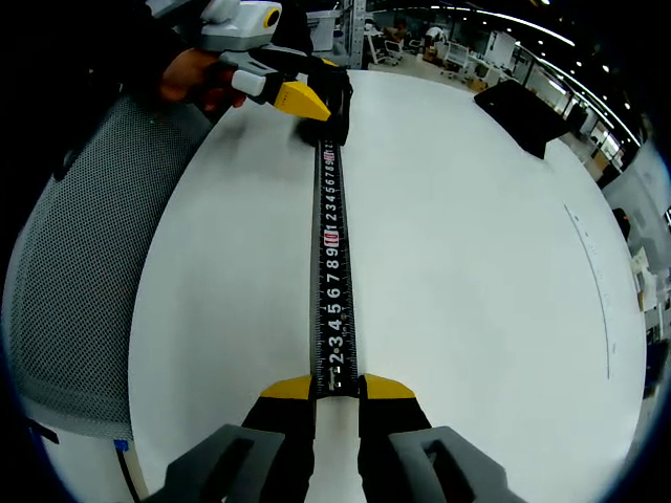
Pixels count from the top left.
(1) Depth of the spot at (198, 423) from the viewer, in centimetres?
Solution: Approximately 10.3 cm.
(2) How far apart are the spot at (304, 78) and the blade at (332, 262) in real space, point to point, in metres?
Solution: Approximately 0.474 m.
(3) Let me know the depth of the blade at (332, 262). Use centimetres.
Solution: Approximately 14.7 cm.
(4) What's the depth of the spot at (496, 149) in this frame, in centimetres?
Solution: Approximately 24.1 cm.
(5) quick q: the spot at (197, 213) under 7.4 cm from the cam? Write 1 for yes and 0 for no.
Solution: 0
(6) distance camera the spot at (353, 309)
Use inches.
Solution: Approximately 5.2 in.
